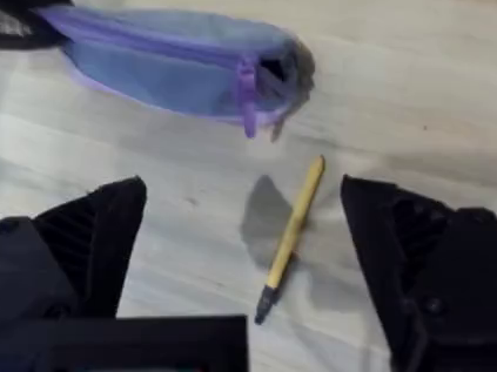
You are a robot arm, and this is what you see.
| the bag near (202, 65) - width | 7.3 cm |
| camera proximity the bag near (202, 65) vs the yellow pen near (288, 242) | The bag |
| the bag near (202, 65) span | 19.1 cm |
